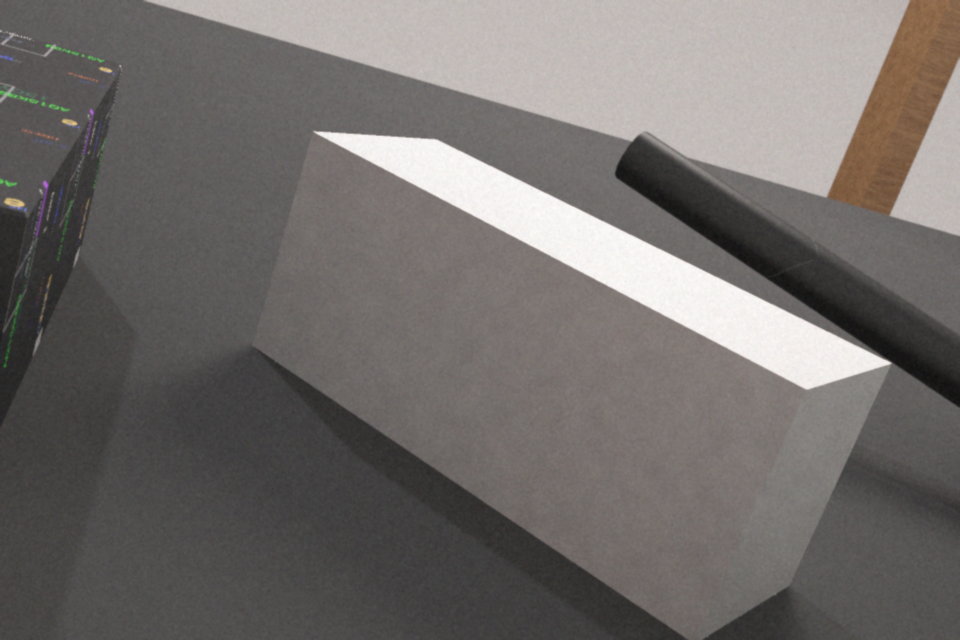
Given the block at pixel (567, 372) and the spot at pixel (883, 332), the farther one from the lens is the spot at pixel (883, 332).
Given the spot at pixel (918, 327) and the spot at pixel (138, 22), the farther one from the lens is the spot at pixel (138, 22).
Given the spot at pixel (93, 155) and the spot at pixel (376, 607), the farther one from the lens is the spot at pixel (93, 155).
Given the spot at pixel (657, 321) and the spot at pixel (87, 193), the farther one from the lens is the spot at pixel (87, 193).
